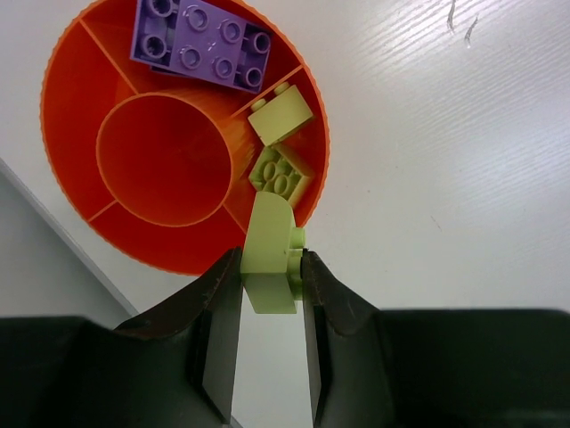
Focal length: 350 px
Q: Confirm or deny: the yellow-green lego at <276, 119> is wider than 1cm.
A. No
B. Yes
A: B. Yes
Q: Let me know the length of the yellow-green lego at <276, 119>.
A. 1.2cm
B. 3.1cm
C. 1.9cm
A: B. 3.1cm
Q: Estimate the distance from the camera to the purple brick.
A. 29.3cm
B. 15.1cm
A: B. 15.1cm
